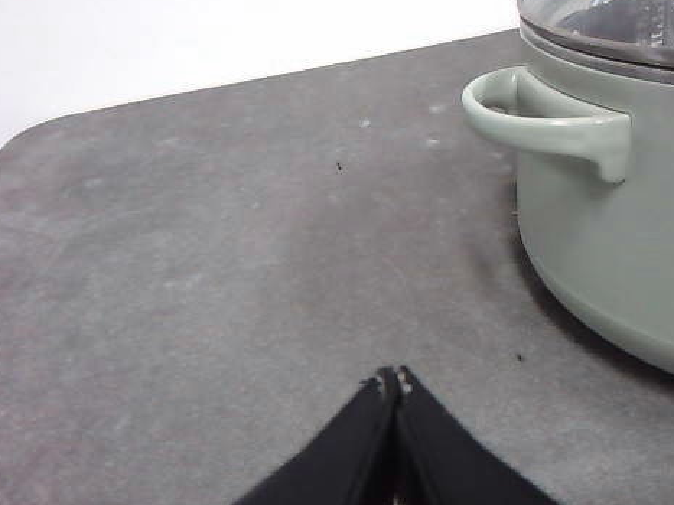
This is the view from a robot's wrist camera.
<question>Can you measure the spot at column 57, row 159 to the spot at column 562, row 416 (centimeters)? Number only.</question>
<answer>56.1</answer>
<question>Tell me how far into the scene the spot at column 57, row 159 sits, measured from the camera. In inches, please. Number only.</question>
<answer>26.1</answer>
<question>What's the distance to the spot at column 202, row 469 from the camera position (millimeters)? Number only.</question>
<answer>282</answer>
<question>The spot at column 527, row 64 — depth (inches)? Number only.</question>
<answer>10.3</answer>
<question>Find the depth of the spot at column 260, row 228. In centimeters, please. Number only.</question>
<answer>45.3</answer>
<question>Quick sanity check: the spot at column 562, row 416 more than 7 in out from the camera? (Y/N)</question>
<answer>Y.</answer>
